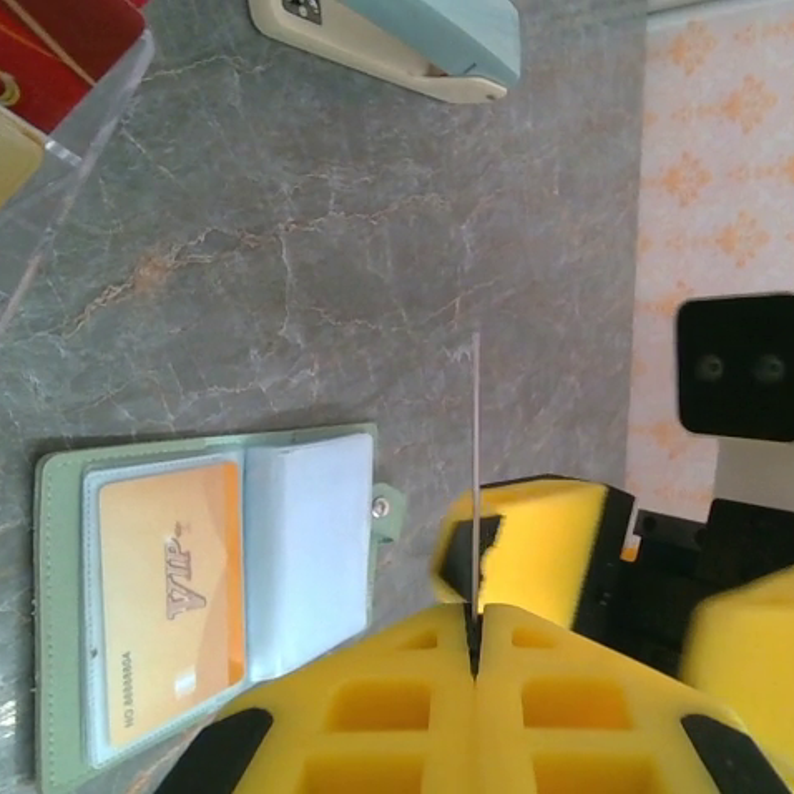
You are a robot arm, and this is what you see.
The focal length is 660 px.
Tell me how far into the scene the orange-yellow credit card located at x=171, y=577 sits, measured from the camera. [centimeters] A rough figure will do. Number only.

22

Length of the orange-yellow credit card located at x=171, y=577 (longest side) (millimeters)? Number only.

87

